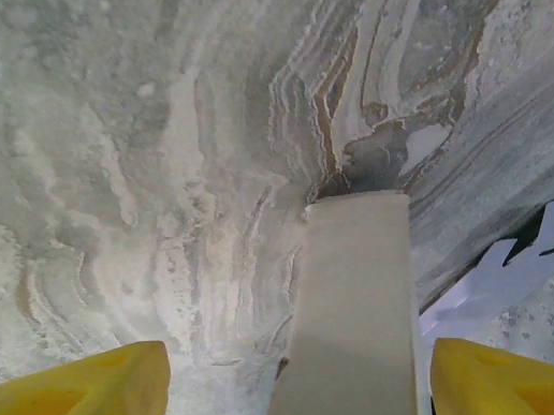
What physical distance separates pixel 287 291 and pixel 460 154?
0.277ft

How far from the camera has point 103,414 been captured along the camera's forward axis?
0.214 ft

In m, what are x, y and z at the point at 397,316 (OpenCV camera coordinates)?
(0.027, 0.025, 0.094)

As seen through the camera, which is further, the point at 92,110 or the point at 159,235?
the point at 159,235

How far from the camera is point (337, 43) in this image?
0.078 meters

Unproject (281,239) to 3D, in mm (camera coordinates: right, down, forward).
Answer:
(2, 10, 132)

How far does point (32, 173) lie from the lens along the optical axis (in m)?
0.069

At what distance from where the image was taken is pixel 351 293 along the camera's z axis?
100 mm

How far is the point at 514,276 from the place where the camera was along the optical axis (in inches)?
14.64

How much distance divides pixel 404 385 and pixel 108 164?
0.234 feet

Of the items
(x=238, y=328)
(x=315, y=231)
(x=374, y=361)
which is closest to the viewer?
(x=374, y=361)

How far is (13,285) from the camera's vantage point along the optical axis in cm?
8.9

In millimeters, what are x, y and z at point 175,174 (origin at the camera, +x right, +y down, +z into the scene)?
(-20, -7, 85)

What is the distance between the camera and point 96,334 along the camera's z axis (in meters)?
0.123

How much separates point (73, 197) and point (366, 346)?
2.61 inches

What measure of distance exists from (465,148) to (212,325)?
0.114 m

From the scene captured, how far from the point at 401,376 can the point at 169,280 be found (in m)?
0.066

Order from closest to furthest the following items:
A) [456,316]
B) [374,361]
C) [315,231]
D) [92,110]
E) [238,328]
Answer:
[92,110] < [374,361] < [315,231] < [238,328] < [456,316]

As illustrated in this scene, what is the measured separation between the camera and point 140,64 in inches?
2.47

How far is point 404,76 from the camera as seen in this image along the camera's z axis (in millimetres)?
96

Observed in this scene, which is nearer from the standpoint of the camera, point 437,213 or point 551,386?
point 551,386

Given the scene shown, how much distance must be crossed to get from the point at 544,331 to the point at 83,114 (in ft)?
2.760

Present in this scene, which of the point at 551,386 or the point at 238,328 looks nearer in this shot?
the point at 551,386
